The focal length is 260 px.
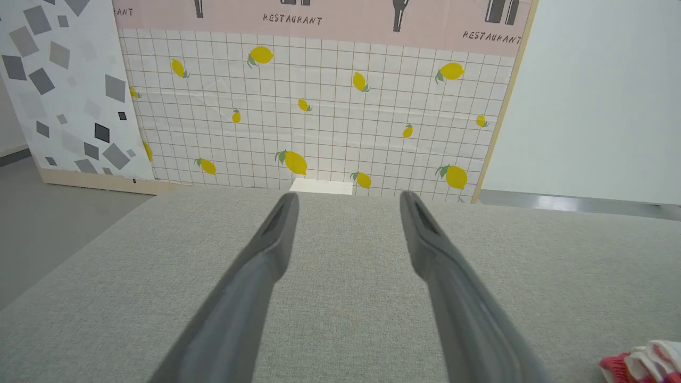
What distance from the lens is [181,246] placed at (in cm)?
31.7

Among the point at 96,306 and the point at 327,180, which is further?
the point at 327,180

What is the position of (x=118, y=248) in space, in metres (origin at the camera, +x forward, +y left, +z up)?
(0.317, 0.272, -0.083)

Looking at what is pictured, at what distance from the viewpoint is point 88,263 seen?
293mm

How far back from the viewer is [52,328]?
0.21 meters

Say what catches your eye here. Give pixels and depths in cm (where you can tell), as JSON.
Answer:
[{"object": "garment", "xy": [646, 361]}, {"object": "tiled lemon-print panel", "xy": [320, 106], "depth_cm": 86.1}]

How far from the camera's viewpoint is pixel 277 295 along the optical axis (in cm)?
25.4

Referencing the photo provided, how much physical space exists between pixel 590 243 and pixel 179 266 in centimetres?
54.1

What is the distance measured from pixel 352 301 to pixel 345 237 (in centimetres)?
9.9

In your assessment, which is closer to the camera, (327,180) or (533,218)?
(533,218)

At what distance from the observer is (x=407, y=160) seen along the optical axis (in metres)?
0.92

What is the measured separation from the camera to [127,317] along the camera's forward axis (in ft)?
0.75

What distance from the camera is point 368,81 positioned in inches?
32.17

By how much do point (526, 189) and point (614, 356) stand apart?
112.2 centimetres

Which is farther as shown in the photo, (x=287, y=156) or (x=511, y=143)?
(x=511, y=143)

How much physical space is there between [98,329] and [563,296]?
0.45 m

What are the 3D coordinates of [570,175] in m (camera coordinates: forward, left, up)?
(1.083, -0.999, 0.026)

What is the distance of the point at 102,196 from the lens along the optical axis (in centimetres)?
104.9
